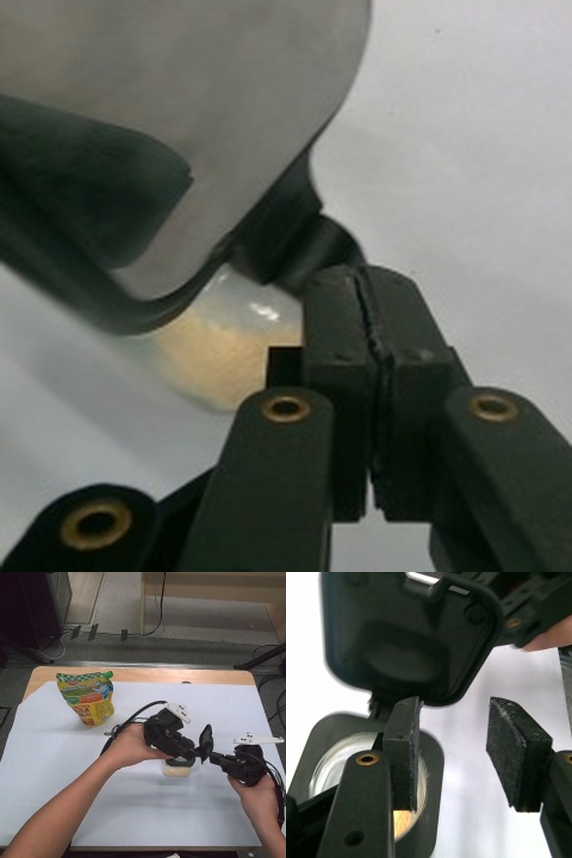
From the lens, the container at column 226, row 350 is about 7.9 inches away.
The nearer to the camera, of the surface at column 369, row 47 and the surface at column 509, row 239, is the surface at column 509, row 239.
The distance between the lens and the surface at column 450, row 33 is 9.7 inches.
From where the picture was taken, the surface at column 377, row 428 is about 3.1 inches away.
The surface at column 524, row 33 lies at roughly 9.3 inches from the camera.
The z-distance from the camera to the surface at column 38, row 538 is 2.1 inches.
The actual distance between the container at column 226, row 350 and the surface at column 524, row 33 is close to 7.0 inches.
